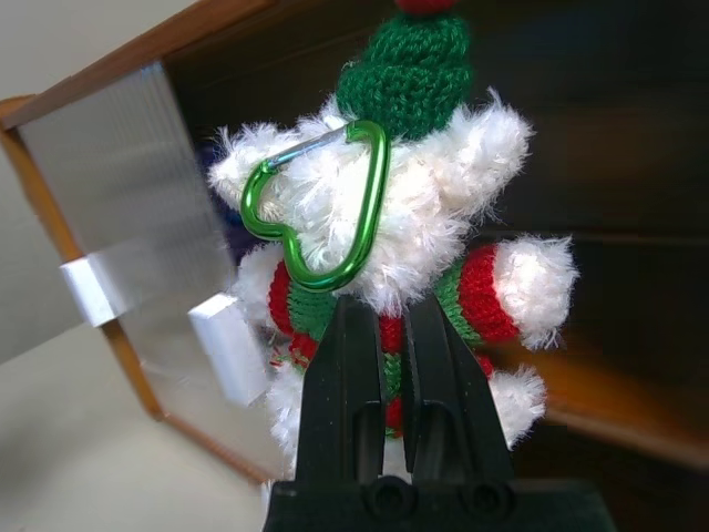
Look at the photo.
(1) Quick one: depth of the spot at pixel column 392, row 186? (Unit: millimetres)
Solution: It's 92 mm away.
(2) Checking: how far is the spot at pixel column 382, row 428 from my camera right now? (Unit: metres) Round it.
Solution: I'd say 0.07 m.
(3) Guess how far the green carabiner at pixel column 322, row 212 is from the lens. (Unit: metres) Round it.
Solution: Its depth is about 0.09 m.
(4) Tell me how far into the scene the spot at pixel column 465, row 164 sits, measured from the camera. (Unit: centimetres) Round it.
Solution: About 9 cm.
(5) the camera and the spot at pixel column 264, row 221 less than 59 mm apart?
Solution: Nope
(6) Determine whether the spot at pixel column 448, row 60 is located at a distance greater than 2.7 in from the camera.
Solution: Yep
